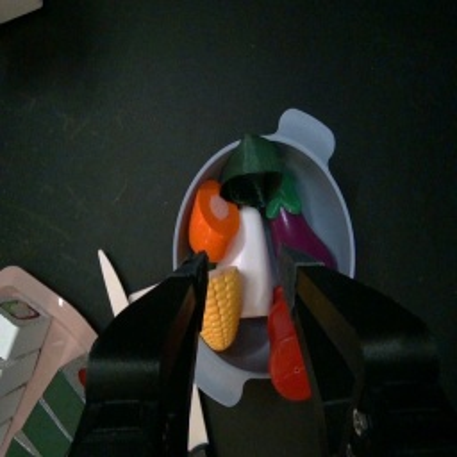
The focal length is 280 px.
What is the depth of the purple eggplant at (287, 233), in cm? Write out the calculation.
Actual size: about 2.6 cm
Edge pixels: (273, 241), (307, 223)
Size in pixels = sqrt((307 - 273)^2 + (241 - 223)^2) = 38 px
Depth = focal length * actual size / size in pixels = 280 * 2.6 / 38 = 19.2 cm
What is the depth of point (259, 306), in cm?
19.4
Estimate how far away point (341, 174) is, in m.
0.229
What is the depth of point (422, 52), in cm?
22.7
